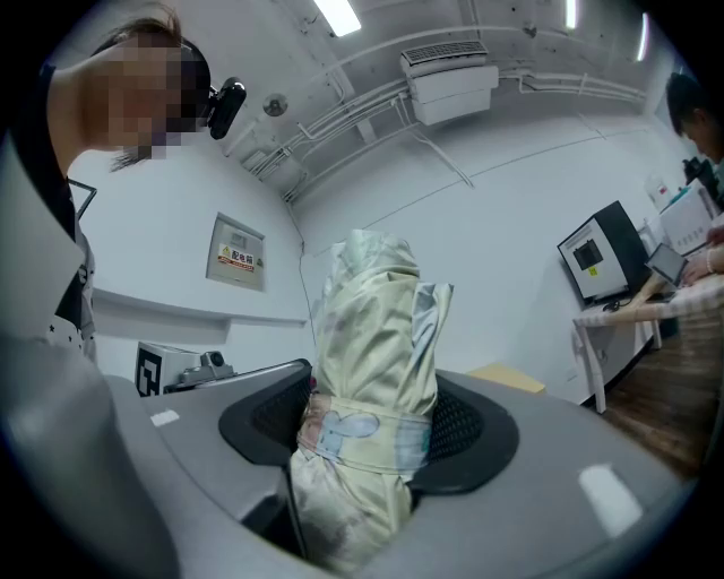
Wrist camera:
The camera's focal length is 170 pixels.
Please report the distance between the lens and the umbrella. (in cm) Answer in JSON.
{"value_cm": 7.4}

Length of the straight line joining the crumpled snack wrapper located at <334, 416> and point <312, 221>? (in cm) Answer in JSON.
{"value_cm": null}

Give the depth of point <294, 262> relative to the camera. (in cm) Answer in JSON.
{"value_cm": 157.6}

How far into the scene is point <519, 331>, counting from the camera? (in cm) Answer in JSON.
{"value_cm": 87.0}

